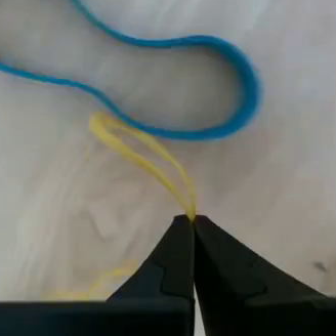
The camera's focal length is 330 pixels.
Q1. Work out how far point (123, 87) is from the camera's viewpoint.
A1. I'd estimate 12.7 cm.

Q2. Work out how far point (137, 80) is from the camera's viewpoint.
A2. I'd estimate 12.7 cm.

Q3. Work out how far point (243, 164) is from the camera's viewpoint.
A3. I'd estimate 14.0 cm.

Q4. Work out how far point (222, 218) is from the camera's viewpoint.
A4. I'd estimate 14.4 cm.

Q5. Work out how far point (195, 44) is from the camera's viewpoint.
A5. I'd estimate 12.6 cm.

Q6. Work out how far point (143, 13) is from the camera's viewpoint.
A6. I'd estimate 12.2 cm.

